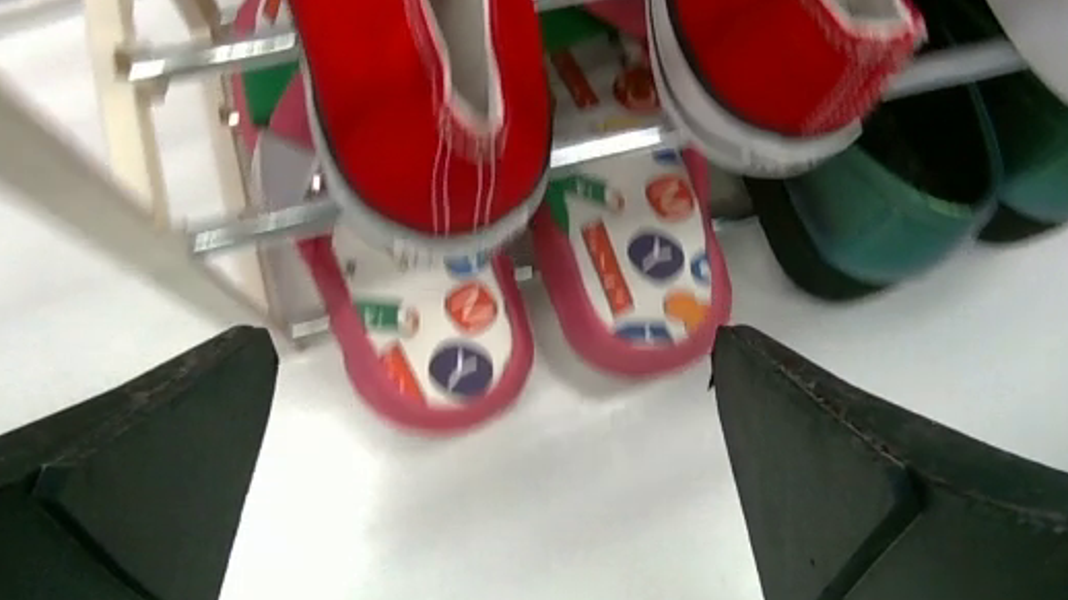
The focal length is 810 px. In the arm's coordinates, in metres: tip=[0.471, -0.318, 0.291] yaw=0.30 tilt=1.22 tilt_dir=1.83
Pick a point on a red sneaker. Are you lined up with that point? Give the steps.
Red sneaker: pixel (786, 21)
Spot straight below the gripper: (455, 456)
Offset right in the image ≈ 0.071 m
Offset up in the image ≈ 0.082 m
Image right, in the arm's axes = (cos(yaw), sin(yaw)) = (cos(0.30), sin(0.30)) = (0.955, 0.296)
Image up, in the arm's axes = (-sin(yaw), cos(yaw)) = (-0.296, 0.955)
Move = offset right · image right + offset up · image up = 0.071 · (0.955, 0.296) + 0.082 · (-0.296, 0.955) = (0.044, 0.099) m
Target = tip + move = (0.471, -0.318) + (0.044, 0.099) = (0.515, -0.219) m
Length of the move = √(0.044² + 0.099²) = 0.108 m
Lined up (within 0.02 m)? 0.108 ≥ 0.02, so no
